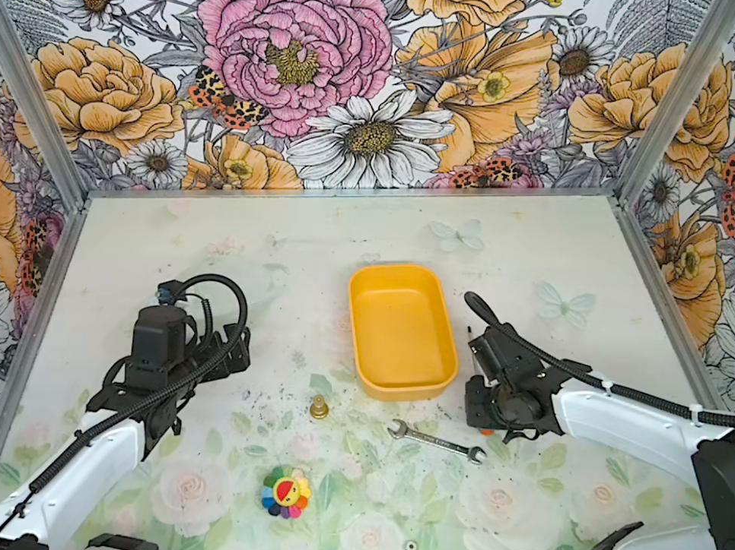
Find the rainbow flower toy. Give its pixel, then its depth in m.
(287, 490), 0.833 m
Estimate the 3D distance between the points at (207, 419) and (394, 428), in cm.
29.8
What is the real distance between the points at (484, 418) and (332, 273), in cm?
42.3
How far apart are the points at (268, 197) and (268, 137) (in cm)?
14.3
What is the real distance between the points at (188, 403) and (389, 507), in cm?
32.8
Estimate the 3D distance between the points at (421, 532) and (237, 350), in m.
0.364
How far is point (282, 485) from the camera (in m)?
0.836
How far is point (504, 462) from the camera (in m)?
0.875
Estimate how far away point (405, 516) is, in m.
0.826
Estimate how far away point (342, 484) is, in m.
0.856
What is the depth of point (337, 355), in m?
0.998
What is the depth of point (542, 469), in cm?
87.2
